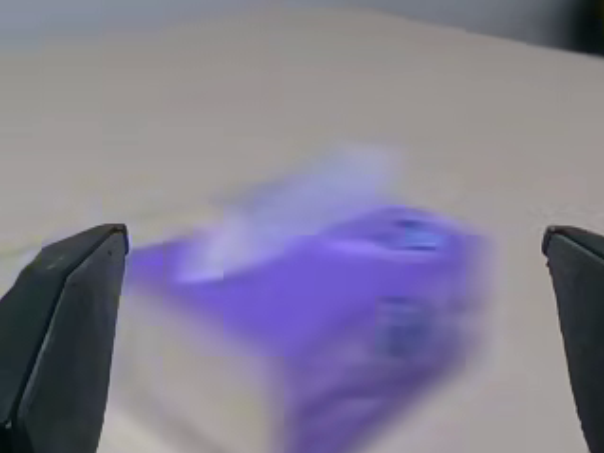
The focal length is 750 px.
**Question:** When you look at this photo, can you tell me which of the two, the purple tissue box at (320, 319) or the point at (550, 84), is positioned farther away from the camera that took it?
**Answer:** the point at (550, 84)

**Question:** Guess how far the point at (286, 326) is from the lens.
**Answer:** 0.23 m

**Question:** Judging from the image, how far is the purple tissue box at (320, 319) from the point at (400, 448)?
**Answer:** 0.07 m

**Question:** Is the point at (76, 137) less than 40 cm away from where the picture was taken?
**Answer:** no

